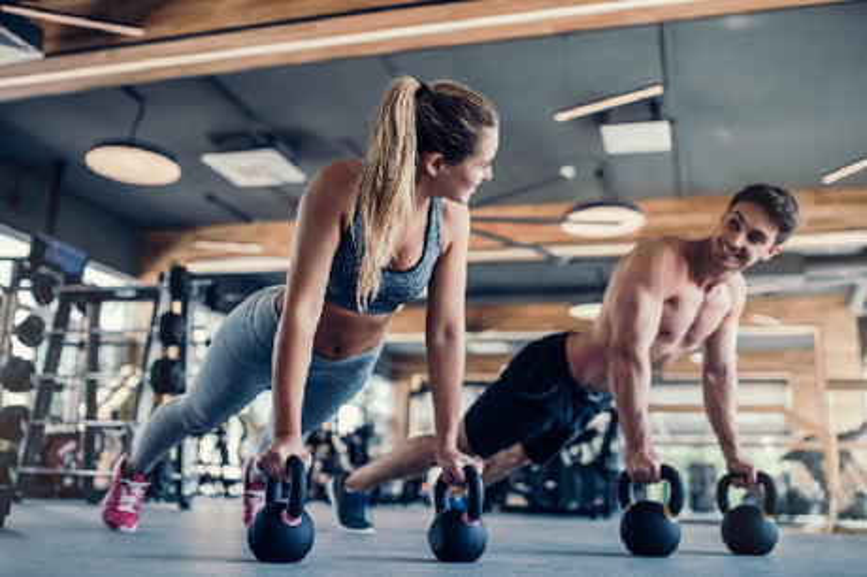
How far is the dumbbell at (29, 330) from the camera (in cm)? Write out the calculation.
Opposite edges: (32, 314), (32, 347)
Actual span ≈ 12.3 cm
Apparent span = 347 - 314 = 33 px
Focal length ≈ 800 px
Distance = focal length × actual span / apparent span = 800 × 12.3 / 33 = 298.2 cm
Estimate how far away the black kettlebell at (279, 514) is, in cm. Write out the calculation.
Opposite edges: (289, 457), (288, 563)
Actual span ≈ 17.7 cm
Apparent span = √((289 - 288)² + (563 - 457)²) = 106 px
Distance = focal length × actual span / apparent span = 800 × 17.7 / 106 = 133.6 cm
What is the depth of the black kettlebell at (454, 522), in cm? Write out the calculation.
Opposite edges: (465, 466), (465, 563)
Actual span ≈ 18.0 cm
Apparent span = 563 - 466 = 97 px
Distance = focal length × actual span / apparent span = 800 × 18.0 / 97 = 148.5 cm
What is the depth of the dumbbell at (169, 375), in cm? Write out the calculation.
Opposite edges: (167, 357), (167, 394)
Actual span ≈ 19.9 cm
Apparent span = 394 - 357 = 37 px
Distance = focal length × actual span / apparent span = 800 × 19.9 / 37 = 430.3 cm
